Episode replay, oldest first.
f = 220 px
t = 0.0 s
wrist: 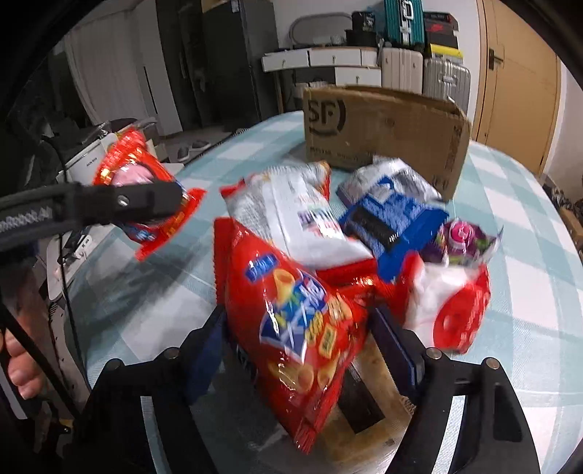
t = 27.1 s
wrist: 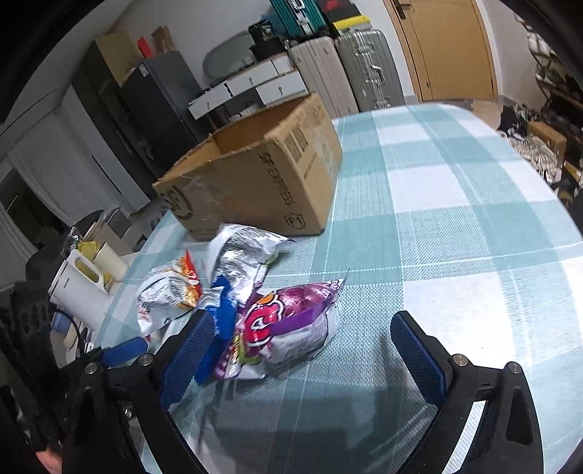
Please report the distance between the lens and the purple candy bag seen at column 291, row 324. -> In camera coordinates, the purple candy bag seen at column 291, row 324 has a depth of 11.1 centimeters.
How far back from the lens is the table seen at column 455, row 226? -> Looking through the camera, the table seen at column 455, row 226 is about 17.1 centimeters away.
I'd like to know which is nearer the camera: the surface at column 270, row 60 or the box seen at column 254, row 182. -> Out of the surface at column 270, row 60 and the box seen at column 254, row 182, closest to the camera is the box seen at column 254, row 182.
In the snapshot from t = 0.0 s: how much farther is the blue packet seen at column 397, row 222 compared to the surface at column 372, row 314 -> The front-to-back separation from the surface at column 372, row 314 back to the blue packet seen at column 397, row 222 is 4.9 centimeters.
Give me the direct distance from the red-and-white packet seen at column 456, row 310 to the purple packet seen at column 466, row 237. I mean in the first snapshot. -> A straight line from the red-and-white packet seen at column 456, row 310 to the purple packet seen at column 466, row 237 would be 6.5 centimeters long.
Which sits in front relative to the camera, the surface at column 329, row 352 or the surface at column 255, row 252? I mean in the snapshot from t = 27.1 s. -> Weighing the surface at column 329, row 352 against the surface at column 255, row 252 for camera distance, the nearer is the surface at column 329, row 352.
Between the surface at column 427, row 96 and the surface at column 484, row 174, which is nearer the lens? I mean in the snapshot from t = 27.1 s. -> Comparing the surface at column 484, row 174 with the surface at column 427, row 96, the nearer to the camera is the surface at column 484, row 174.
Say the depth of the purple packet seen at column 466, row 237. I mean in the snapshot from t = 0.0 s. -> From where the picture was taken, the purple packet seen at column 466, row 237 is about 13.4 centimeters away.
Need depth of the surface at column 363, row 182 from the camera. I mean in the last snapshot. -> Looking through the camera, the surface at column 363, row 182 is about 26.3 centimeters away.
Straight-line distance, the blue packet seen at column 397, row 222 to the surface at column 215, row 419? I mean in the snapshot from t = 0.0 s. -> Going straight from the blue packet seen at column 397, row 222 to the surface at column 215, row 419 covers 19.2 centimeters.
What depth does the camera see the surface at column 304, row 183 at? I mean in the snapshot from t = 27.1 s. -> The distance between the lens and the surface at column 304, row 183 is 19.2 centimeters.
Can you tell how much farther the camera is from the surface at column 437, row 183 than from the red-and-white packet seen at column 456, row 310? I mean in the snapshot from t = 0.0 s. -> The distance from the camera to the surface at column 437, row 183 minus the distance to the red-and-white packet seen at column 456, row 310 comes out to 11.7 centimeters.
